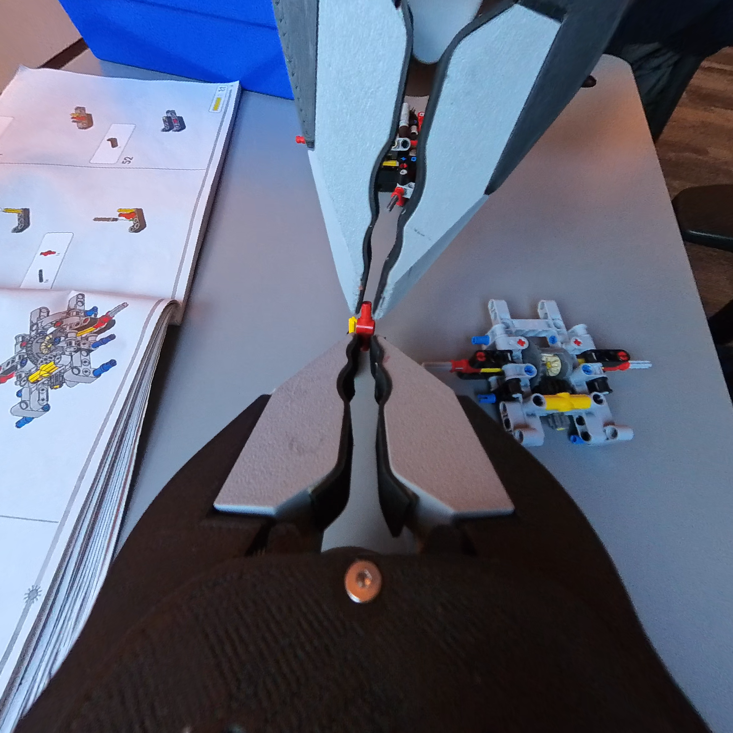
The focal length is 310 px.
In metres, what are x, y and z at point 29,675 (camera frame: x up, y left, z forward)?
(-0.115, 0.126, 0.115)

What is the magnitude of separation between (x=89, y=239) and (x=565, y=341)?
307 mm

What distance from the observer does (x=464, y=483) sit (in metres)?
0.07

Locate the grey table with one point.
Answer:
[270,246]

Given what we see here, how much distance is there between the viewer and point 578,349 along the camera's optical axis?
0.17 metres

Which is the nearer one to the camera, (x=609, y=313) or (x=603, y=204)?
(x=609, y=313)

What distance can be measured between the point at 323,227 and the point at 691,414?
263 millimetres

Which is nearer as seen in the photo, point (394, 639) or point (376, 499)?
point (394, 639)

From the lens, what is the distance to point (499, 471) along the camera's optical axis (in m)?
0.07

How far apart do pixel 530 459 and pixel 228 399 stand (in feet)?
0.49

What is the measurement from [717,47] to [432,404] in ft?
1.12

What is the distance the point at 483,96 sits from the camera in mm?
88

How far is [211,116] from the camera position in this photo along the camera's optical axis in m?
0.27

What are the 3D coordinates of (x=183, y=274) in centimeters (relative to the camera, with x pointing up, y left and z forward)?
(5.9, 11.7, 19.7)

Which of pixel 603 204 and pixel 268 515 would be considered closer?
pixel 268 515

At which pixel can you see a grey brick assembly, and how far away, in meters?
(551, 376), 0.173 meters

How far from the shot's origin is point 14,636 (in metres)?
0.12

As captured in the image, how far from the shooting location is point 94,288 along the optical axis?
18.8 cm

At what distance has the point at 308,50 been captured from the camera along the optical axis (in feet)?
0.28

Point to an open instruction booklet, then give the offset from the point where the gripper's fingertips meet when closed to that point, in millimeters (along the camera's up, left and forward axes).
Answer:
[99, 246], offset (64, 176, 50)
